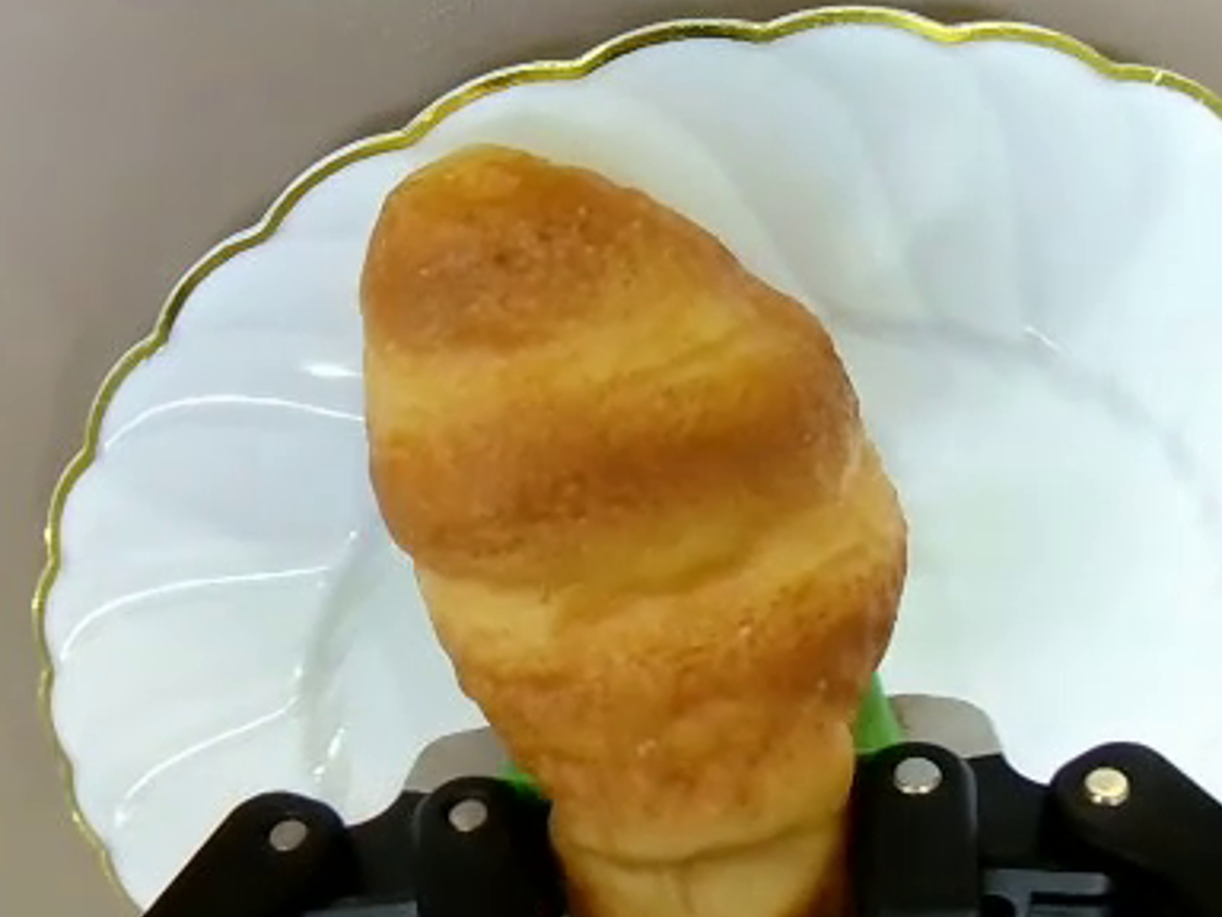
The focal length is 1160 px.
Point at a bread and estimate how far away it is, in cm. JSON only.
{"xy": [638, 536], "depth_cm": 10.4}
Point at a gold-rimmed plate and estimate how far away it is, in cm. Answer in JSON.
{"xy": [1163, 409], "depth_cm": 13.9}
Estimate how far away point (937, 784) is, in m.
0.099
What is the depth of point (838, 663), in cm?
10.5
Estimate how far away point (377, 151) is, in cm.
12.3
